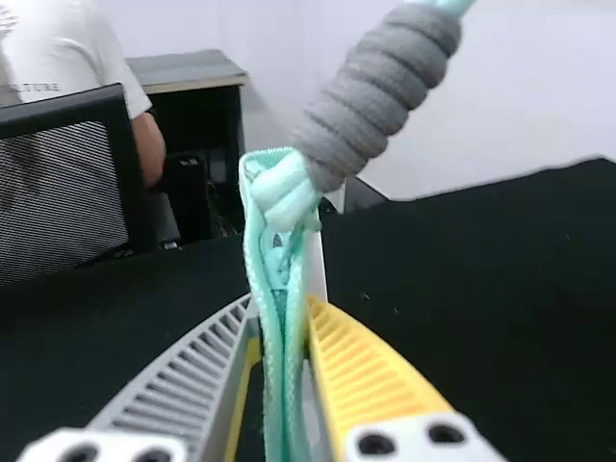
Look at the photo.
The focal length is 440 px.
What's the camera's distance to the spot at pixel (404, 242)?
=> 0.45 m
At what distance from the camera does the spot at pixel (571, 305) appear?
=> 0.38 m
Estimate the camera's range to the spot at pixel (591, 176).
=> 0.55 m
